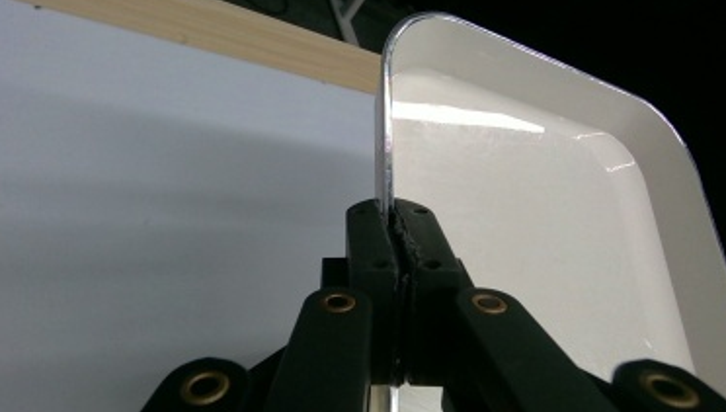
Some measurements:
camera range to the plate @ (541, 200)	0.18 metres
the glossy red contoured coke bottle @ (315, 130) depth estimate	glossy red contoured coke bottle not visible
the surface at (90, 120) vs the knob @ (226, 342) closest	not in frame
